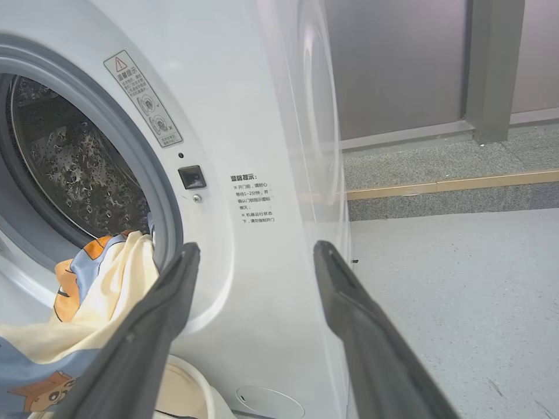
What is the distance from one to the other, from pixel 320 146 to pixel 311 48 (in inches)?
4.55

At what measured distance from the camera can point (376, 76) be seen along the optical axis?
1.068m

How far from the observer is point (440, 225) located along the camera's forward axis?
34.39 inches

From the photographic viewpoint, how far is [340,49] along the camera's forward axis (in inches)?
40.78

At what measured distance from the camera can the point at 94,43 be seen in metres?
0.216

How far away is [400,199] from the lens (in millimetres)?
918

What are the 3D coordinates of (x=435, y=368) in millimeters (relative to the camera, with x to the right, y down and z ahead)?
(284, 291, 538)

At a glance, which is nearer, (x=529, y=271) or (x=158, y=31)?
(x=158, y=31)

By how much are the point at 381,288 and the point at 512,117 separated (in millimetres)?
808

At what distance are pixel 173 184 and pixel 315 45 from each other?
0.838 feet

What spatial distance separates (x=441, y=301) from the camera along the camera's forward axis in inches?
25.82

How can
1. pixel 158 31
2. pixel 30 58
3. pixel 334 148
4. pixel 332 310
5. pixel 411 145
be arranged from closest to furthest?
1. pixel 332 310
2. pixel 158 31
3. pixel 30 58
4. pixel 334 148
5. pixel 411 145

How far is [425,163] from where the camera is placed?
3.212 feet

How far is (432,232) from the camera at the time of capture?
85.4cm

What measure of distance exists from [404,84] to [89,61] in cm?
109.6

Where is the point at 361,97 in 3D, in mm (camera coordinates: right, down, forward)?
(311, -427, 1111)

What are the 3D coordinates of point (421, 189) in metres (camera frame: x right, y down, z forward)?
(0.423, -0.060, 0.890)

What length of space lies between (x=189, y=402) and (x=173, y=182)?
1.152 feet

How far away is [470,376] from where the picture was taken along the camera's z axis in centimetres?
51.5

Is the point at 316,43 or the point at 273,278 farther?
the point at 316,43

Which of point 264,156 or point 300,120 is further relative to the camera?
point 300,120

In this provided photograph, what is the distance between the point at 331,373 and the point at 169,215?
10.69 inches

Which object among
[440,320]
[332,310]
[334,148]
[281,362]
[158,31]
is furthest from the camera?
[440,320]
